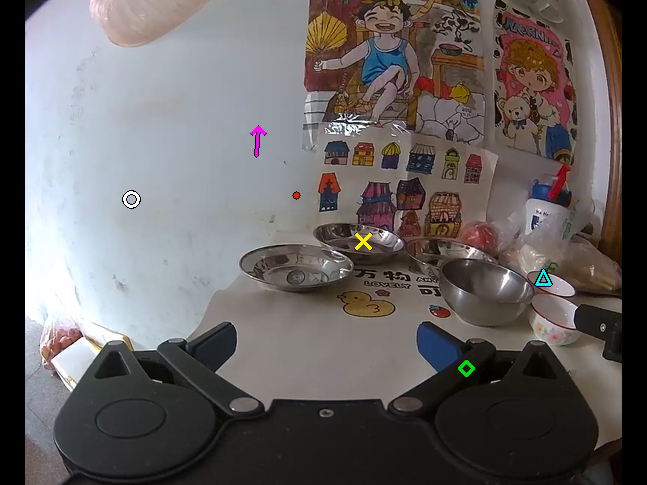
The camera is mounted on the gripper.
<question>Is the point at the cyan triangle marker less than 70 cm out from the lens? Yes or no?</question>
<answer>Yes</answer>
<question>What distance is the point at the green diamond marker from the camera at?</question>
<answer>7.3 cm</answer>
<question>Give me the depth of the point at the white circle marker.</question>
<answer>61.2 cm</answer>
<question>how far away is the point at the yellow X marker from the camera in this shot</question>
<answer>52.7 cm</answer>
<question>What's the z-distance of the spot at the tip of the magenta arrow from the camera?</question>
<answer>52.2 cm</answer>
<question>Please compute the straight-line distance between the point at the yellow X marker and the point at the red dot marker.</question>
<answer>16.7 cm</answer>
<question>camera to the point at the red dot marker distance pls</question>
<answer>56.5 cm</answer>
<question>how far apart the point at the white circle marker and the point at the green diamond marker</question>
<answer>80.9 cm</answer>
